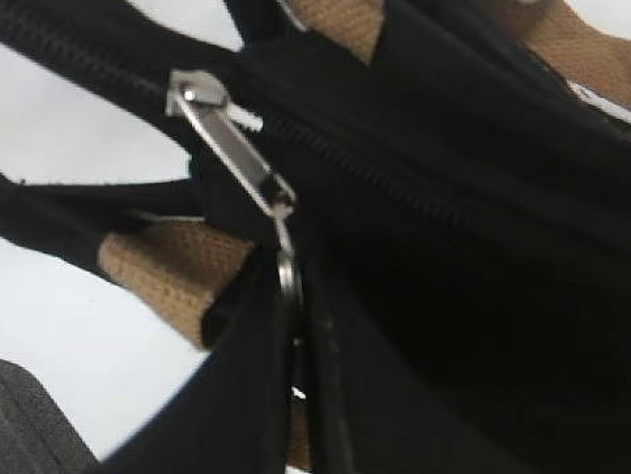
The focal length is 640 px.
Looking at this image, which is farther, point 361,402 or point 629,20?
point 629,20

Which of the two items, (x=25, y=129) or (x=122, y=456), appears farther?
(x=25, y=129)

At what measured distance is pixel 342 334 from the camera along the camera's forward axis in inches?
3.64

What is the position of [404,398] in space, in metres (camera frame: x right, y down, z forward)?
(0.010, 0.019, 0.078)

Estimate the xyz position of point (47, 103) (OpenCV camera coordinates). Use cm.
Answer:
(-15.7, -7.8, 37.1)

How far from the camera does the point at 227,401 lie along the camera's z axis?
3.03 inches

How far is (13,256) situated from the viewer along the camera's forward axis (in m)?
0.366

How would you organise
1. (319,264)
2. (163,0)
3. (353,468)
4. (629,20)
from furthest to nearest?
1. (163,0)
2. (629,20)
3. (319,264)
4. (353,468)

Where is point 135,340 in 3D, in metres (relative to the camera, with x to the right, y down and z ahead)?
(-0.094, 0.053, 0.340)

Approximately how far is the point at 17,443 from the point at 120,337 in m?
0.921

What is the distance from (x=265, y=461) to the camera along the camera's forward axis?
65 mm

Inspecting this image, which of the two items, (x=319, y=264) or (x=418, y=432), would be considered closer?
(x=418, y=432)

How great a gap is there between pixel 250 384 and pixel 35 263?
317mm

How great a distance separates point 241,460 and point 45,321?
1.061 feet

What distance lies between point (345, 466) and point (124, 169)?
31.4 cm

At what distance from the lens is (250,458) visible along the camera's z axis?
65mm

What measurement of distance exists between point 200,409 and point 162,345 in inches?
10.62

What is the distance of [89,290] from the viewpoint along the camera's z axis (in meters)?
0.350

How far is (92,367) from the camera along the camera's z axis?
34.5 cm

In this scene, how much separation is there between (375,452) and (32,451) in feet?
3.913

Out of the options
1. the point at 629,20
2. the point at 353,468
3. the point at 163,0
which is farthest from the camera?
the point at 163,0

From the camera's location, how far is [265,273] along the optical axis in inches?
4.43

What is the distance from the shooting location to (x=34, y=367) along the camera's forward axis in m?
0.355
